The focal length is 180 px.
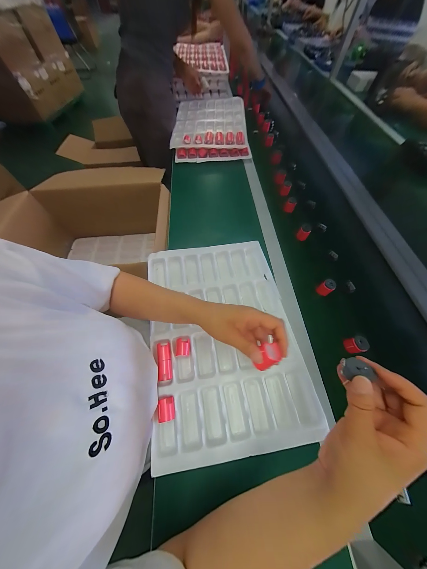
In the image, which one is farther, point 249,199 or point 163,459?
point 249,199

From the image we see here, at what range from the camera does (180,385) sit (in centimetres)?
36.2

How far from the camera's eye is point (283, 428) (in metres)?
0.327

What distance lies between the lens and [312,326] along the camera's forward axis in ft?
2.015

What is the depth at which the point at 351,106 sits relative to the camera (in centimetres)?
123.9

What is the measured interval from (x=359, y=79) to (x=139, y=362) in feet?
5.972

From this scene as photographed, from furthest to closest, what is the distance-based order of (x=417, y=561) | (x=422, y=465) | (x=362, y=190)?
(x=362, y=190) > (x=417, y=561) > (x=422, y=465)

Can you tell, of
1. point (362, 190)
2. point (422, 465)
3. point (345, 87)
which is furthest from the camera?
point (345, 87)

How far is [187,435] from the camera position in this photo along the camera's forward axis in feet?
1.118

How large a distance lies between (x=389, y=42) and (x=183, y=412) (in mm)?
2083

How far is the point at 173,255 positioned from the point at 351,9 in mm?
1910

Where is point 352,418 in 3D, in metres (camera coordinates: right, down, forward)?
(0.141, 0.135, 0.183)

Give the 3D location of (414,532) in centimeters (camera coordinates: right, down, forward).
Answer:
(33.1, 40.8, 29.8)

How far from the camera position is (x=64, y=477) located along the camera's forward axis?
0.158 metres

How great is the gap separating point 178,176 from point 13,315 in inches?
30.78

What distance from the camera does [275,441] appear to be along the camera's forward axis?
12.47 inches

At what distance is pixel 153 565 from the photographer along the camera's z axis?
0.207 meters

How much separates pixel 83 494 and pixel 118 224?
68.3 cm

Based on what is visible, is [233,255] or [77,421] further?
[233,255]

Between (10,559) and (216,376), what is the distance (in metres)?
0.285

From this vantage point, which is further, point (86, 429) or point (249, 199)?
point (249, 199)

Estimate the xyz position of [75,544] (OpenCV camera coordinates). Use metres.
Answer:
(-0.116, 0.219, 0.153)

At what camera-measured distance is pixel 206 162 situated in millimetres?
739
